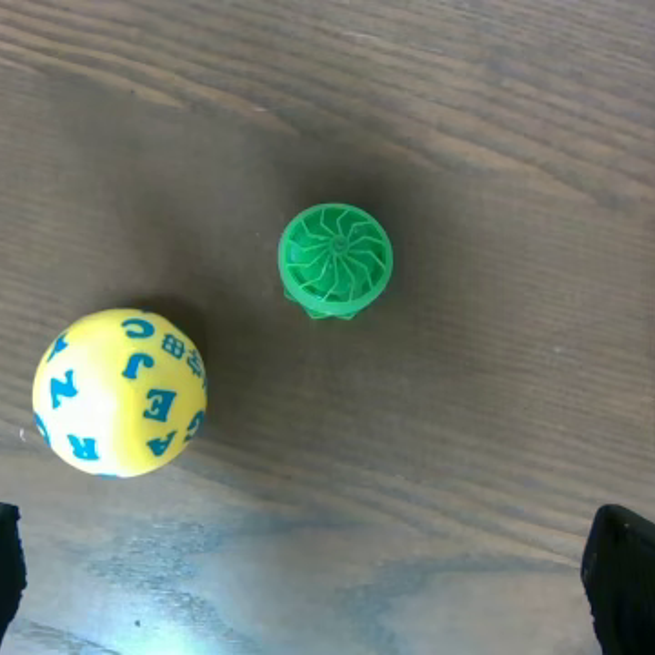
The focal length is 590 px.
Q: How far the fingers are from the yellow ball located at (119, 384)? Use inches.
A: Distance is 5.0 inches.
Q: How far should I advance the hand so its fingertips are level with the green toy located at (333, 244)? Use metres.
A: 0.181 metres more.
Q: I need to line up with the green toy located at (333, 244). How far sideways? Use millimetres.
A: Should be 17 millimetres to the right.
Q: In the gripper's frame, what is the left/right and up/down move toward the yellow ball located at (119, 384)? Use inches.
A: Go 2.4 inches to the left and 1.4 inches down.
